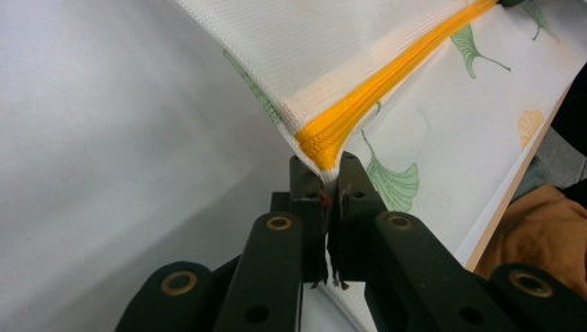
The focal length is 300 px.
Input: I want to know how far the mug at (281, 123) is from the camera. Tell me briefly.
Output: I don't see the mug anywhere in the frame.
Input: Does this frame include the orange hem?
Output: yes
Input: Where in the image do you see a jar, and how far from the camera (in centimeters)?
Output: There isn't a jar in this view.
